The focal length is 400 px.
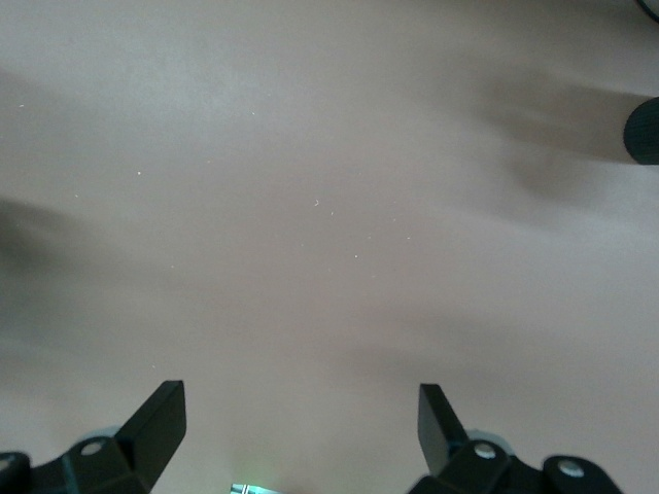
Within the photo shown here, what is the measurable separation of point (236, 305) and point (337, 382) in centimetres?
20.4

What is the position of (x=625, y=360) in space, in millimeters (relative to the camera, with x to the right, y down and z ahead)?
(470, 180, 632)

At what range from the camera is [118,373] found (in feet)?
2.105

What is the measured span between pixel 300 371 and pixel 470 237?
1.111 ft

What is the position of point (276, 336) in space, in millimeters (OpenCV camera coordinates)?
(-88, 138, 630)

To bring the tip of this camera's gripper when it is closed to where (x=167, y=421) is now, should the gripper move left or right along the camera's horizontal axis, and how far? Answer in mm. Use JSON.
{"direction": "left", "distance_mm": 45}

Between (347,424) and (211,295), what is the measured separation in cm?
30.5

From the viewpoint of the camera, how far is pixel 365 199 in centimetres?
59.4

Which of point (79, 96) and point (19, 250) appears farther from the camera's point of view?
point (19, 250)

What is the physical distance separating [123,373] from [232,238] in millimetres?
290

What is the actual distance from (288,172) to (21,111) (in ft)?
1.309

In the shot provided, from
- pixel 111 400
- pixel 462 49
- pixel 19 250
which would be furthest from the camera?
pixel 111 400

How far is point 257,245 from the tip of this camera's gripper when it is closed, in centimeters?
45.8

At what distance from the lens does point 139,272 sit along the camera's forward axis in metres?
0.614

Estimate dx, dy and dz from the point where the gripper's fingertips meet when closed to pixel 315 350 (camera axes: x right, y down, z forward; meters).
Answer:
(-0.015, 0.102, 0.469)

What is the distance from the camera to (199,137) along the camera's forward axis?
58.0 centimetres

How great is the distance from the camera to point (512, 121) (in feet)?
1.885

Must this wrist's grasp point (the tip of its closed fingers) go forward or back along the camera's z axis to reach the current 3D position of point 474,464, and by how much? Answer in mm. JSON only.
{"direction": "back", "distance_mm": 64}

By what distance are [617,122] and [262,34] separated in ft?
1.729

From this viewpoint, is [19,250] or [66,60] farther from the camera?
[19,250]

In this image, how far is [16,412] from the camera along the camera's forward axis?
2.144ft

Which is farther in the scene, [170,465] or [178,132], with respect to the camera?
[170,465]

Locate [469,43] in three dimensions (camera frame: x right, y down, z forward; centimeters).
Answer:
(19.3, -28.9, 55.8)

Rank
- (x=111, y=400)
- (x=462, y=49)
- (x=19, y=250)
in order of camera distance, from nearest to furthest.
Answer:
(x=462, y=49)
(x=19, y=250)
(x=111, y=400)

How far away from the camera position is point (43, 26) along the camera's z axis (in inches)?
21.90

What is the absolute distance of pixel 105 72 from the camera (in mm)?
566

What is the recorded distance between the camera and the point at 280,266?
61.1 cm
